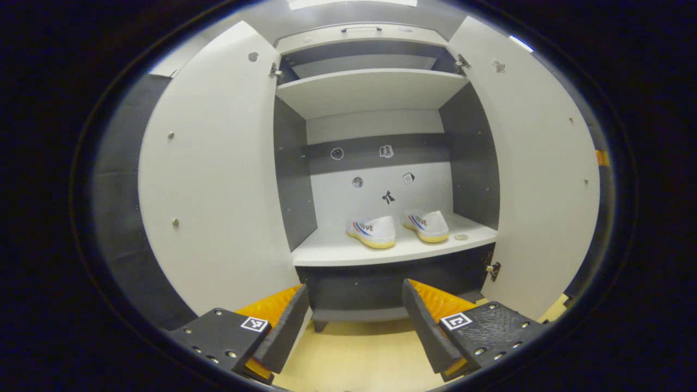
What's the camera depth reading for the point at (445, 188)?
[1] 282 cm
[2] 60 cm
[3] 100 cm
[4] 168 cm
[2]
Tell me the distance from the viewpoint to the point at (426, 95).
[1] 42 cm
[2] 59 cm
[1]
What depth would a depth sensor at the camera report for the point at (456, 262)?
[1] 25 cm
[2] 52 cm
[2]
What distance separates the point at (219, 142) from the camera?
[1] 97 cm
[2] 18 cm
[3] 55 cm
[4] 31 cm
[2]
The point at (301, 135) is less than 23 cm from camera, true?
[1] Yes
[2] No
[2]
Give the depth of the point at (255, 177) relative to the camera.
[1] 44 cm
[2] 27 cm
[2]
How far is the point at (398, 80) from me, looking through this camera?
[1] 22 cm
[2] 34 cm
[2]
